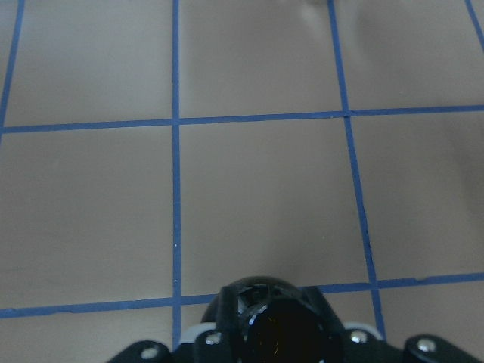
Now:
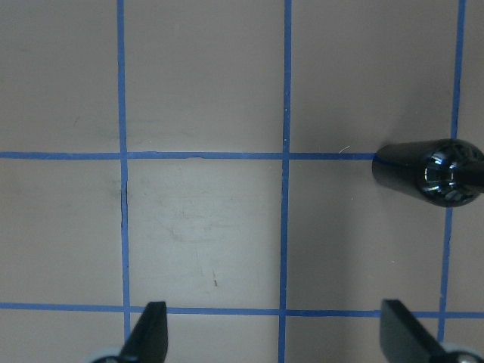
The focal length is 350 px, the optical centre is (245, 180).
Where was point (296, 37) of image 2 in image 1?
[184, 168]
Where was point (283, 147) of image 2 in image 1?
[173, 290]
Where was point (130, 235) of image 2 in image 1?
out of view
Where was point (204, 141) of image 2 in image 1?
[75, 291]
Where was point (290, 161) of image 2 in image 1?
[182, 307]
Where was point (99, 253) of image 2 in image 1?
out of view
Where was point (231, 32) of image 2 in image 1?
[114, 167]
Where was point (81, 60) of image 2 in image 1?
out of view
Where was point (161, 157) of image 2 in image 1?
[18, 315]
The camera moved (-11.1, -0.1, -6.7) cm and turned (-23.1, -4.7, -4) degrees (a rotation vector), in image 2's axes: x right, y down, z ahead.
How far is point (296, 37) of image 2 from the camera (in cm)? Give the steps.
In image 1: (184, 168)
Lens distortion: small
Without the rotation = (184, 168) rotated by (23.1, 4.7, 4) degrees = (215, 14)
Disparity in x = 215 - 296 = -81 px
Pixels from centre = 215 - 245 = -30 px
Depth = (focal length * move right - pixels from centre * move ahead) / disparity = (350 * (-11.1) - (-30) * (-6.7)) / (-81) = (-3885 - 201) / (-81) = -4086 / (-81) = 50.4 cm
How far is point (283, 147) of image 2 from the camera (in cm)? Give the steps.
In image 1: (173, 290)
Lens distortion: small
Without the rotation = (173, 290) rotated by (23.1, 4.7, 4) degrees = (203, 141)
Disparity in x = 203 - 283 = -80 px
Pixels from centre = 203 - 245 = -42 px
Depth = (focal length * move right - pixels from centre * move ahead) / disparity = (350 * (-11.1) - (-42) * (-6.7)) / (-80) = (-3885 - 281.4) / (-80) = -4166.4 / (-80) = 52.1 cm
